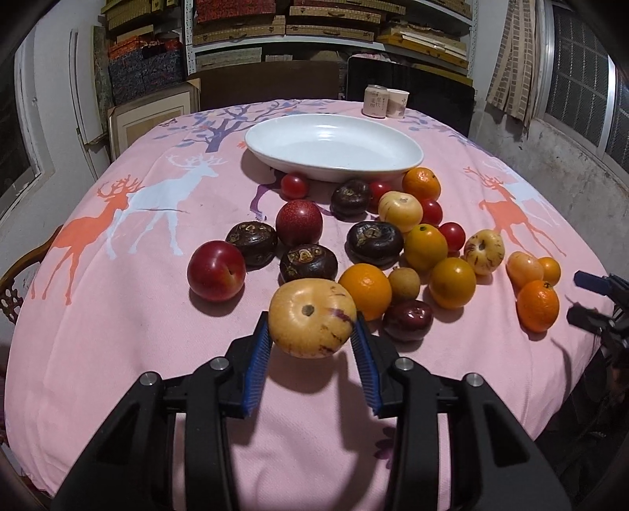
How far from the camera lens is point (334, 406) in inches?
4.37

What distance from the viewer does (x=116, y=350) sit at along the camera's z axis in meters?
0.119

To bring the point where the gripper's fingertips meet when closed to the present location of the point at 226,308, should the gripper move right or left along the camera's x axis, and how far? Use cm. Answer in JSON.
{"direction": "left", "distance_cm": 5.7}

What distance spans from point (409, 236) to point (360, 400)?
4.97 inches

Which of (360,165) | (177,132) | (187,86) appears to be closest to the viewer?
(360,165)

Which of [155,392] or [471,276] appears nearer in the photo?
[155,392]

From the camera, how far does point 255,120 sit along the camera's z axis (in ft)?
1.619

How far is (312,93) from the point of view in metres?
1.196

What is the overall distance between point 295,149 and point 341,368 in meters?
0.310

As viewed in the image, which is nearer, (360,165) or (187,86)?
(360,165)

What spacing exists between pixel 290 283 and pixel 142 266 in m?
0.149

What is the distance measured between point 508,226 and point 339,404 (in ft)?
1.020

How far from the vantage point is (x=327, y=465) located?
83 mm

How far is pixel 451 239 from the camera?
0.190 meters

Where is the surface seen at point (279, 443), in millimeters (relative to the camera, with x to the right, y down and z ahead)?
(-15, 90, 92)

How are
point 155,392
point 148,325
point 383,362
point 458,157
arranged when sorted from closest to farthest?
point 155,392
point 383,362
point 148,325
point 458,157

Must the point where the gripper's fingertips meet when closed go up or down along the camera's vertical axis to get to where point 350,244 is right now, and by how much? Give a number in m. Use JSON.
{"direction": "up", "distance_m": 0.046}

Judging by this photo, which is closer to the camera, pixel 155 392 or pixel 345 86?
pixel 155 392

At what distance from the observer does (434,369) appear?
126 millimetres

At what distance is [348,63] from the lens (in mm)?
1025

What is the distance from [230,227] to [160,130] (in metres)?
0.526

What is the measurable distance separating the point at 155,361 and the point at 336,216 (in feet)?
0.653

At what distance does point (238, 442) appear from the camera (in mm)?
90

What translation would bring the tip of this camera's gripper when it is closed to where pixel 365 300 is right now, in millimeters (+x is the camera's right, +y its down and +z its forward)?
(32, -10, 7)

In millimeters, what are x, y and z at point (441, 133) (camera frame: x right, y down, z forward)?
(336, -321, 492)

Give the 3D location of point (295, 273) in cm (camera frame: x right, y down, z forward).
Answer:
(-1.0, 0.9, 16.0)

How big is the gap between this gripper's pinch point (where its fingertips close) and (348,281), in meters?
0.034
